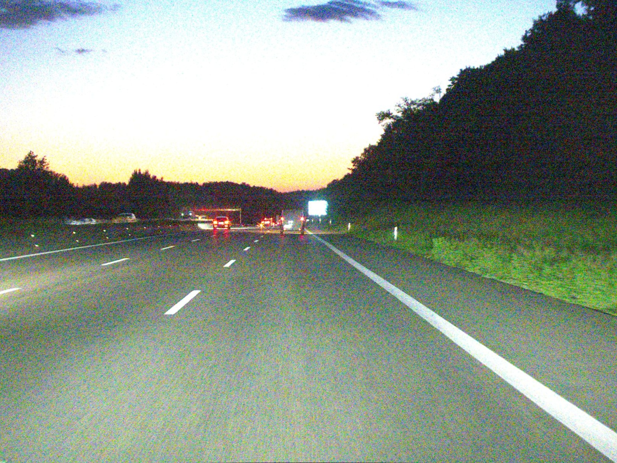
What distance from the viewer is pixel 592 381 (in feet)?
40.7

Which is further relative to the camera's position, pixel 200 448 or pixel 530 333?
pixel 530 333

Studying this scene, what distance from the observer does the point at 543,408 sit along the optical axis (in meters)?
10.6

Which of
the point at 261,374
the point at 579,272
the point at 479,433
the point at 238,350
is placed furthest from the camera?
the point at 579,272

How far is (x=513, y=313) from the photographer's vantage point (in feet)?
68.8

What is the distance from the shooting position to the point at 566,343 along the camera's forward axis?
630 inches

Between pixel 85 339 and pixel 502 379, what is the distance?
5.50 metres

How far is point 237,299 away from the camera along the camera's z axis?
23.3 metres

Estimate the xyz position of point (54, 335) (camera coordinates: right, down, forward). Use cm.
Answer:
(-309, 126, 1607)

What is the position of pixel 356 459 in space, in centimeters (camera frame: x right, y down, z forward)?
(30, 140, 820)

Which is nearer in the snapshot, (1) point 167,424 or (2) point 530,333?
(1) point 167,424

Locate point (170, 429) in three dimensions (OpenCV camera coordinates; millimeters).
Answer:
(-976, 1390, 9331)

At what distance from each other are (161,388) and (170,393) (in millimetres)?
230

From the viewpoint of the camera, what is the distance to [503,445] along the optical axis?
889 centimetres

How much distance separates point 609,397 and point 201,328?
721 cm

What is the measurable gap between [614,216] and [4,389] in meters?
34.1

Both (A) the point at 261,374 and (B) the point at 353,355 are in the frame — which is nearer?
(A) the point at 261,374

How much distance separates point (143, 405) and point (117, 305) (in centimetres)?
1101

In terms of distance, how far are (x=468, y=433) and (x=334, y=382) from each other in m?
2.75

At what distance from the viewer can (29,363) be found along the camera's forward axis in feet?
43.3

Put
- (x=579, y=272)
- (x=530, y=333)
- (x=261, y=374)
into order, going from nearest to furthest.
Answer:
(x=261, y=374) → (x=530, y=333) → (x=579, y=272)

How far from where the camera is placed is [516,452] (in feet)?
28.4

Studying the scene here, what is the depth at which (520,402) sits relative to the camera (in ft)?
35.7
